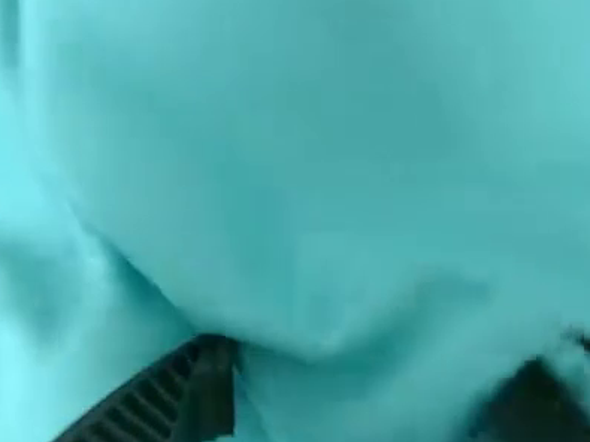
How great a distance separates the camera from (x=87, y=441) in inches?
3.77

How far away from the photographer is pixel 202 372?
0.379 ft

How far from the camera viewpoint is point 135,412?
103mm

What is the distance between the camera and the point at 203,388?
0.115m

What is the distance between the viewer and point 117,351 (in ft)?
0.433

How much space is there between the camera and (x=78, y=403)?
0.134 meters
